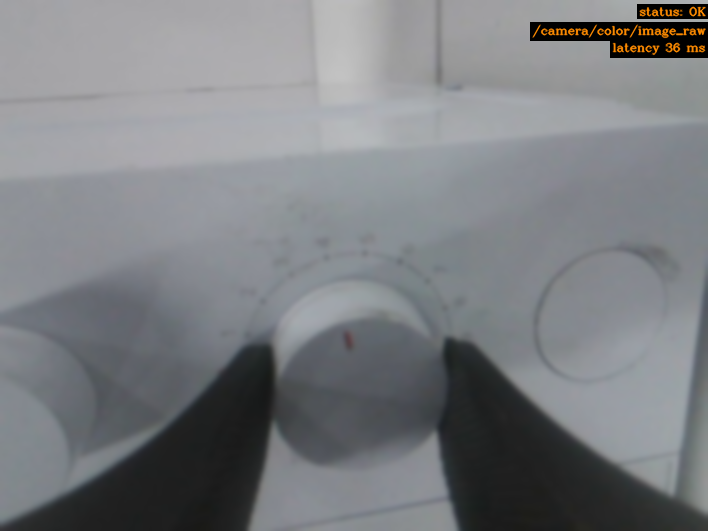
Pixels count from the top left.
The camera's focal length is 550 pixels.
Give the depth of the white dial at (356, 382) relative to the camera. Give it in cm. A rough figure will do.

11 centimeters

